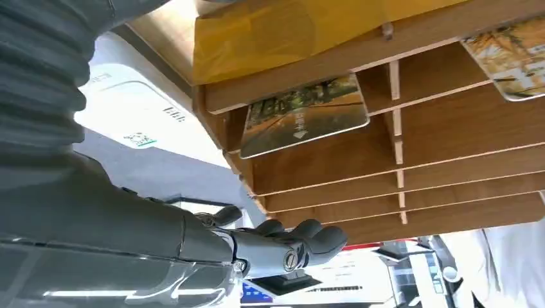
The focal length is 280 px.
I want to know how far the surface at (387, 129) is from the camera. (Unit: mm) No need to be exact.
183 mm

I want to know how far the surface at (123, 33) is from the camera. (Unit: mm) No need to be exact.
163 mm

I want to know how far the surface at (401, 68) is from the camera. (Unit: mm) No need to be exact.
143 mm

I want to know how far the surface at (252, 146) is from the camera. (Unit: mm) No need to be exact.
117 mm

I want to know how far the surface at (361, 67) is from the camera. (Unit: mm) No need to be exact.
123 mm

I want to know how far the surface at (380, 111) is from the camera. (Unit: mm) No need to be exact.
139 mm

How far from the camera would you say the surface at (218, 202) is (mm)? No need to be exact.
3643 mm

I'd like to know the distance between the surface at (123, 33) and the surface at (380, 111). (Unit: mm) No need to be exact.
153 mm

